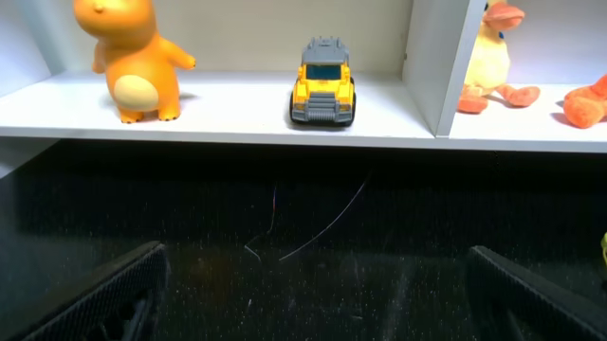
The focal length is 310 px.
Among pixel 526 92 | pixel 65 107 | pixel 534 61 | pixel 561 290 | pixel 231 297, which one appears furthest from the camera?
pixel 534 61

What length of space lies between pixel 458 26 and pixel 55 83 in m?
0.52

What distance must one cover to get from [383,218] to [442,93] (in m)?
0.14

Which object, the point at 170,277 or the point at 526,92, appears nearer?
the point at 170,277

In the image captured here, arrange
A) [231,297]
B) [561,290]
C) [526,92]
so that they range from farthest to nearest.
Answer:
[526,92], [231,297], [561,290]

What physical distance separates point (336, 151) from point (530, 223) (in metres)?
0.24

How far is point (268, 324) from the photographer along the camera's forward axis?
0.23 m

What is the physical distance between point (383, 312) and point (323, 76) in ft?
0.69

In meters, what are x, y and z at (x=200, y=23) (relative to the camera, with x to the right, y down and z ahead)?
(-0.141, -0.215, 0.441)

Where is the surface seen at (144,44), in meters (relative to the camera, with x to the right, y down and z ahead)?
(-0.144, -0.119, 0.286)

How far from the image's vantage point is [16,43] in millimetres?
418

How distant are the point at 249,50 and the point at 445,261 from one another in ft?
1.25

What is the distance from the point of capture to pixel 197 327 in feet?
0.76

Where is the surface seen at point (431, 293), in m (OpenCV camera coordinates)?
(0.112, 0.103, 0.257)

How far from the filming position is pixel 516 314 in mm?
77

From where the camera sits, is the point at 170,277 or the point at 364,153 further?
the point at 364,153

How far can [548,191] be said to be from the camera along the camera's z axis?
0.37 metres

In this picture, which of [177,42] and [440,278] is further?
[177,42]

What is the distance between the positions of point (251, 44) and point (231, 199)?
239mm

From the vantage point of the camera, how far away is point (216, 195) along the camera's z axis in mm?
368

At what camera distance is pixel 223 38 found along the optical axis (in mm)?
451

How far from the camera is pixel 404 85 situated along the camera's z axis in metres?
0.40

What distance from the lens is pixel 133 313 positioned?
0.08 metres
